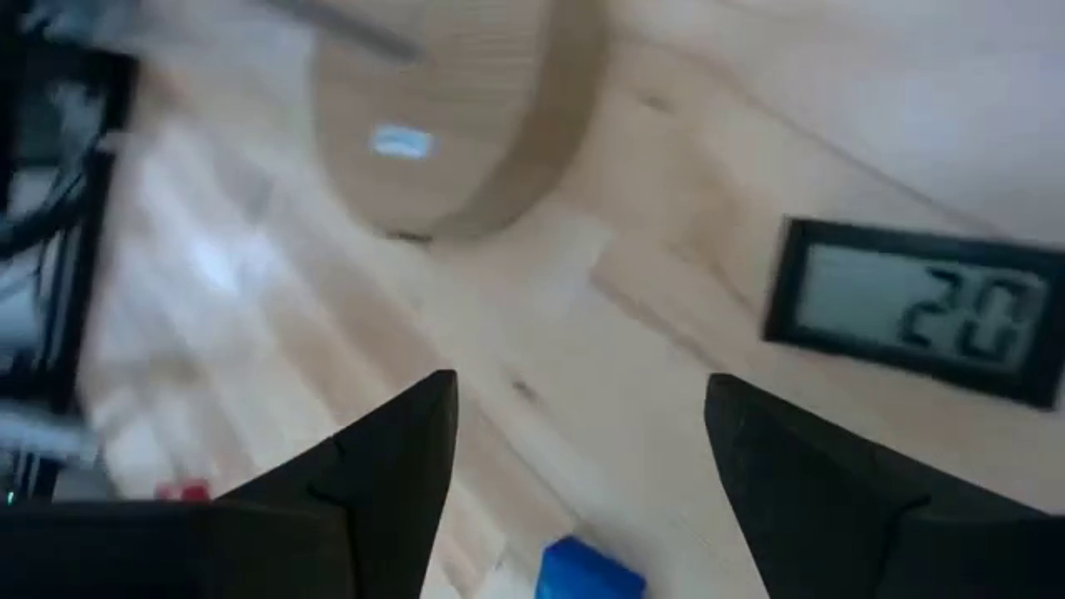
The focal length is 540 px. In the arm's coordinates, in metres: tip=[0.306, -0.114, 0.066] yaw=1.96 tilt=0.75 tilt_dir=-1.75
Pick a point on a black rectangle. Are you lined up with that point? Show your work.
Black rectangle: pixel (1025, 385)
Going straight down, the gripper lands at: (724, 363)
Offset right in the image ≈ 0.071 m
Offset up in the image ≈ 0.000 m
Image right, in the arm's axes = (cos(yaw), sin(yaw)) = (cos(1.96), sin(1.96)) = (-0.379, 0.925)
Image up, in the arm's axes = (-sin(yaw), cos(yaw)) = (-0.925, -0.379)
Move = offset right × image right + offset up × image up = 0.071 × (-0.379, 0.925) + 0.000 × (-0.925, -0.379) = (-0.027, 0.066) m
Goal = tip + move = (0.306, -0.114) + (-0.027, 0.066) = (0.279, -0.048) m
Distance to move = √((-0.027)² + 0.066²) = 0.071 m
Lined up (within 0.02 m)? 0.071 ≥ 0.02, so no
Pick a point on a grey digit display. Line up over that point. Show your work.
Grey digit display: pixel (944, 310)
Going straight down, the gripper lands at: (724, 363)
Offset right in the image ≈ 0.057 m
Offset up in the image ≈ 0.017 m
Image right, in the arm's axes = (cos(yaw), sin(yaw)) = (cos(1.96), sin(1.96)) = (-0.379, 0.925)
Image up, in the arm's axes = (-sin(yaw), cos(yaw)) = (-0.925, -0.379)
Move = offset right × image right + offset up × image up = 0.057 × (-0.379, 0.925) + 0.017 × (-0.925, -0.379) = (-0.037, 0.046) m
Goal = tip + move = (0.306, -0.114) + (-0.037, 0.046) = (0.269, -0.068) m
Distance to move = √((-0.037)² + 0.046²) = 0.059 m
Already lined up (within 0.02 m)? 0.059 ≥ 0.02, so no
